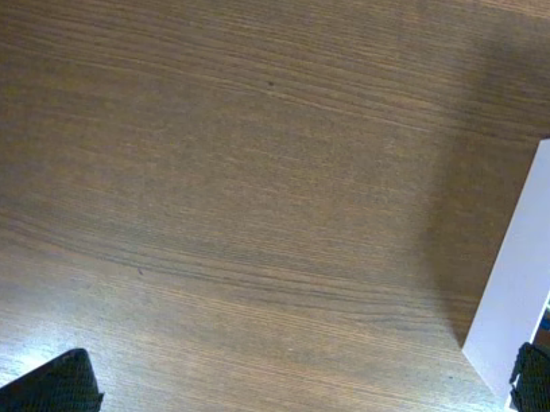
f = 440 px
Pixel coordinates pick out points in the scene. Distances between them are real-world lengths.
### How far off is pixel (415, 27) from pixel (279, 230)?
7.9 in

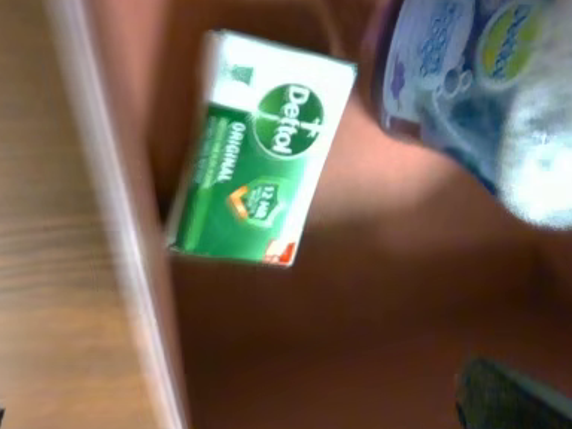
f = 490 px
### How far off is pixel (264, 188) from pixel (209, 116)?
1.4 in

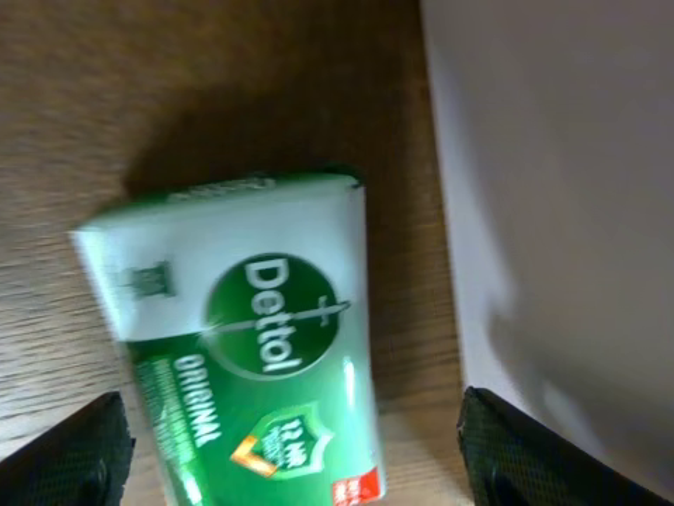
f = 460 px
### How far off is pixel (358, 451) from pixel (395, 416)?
1.3 in

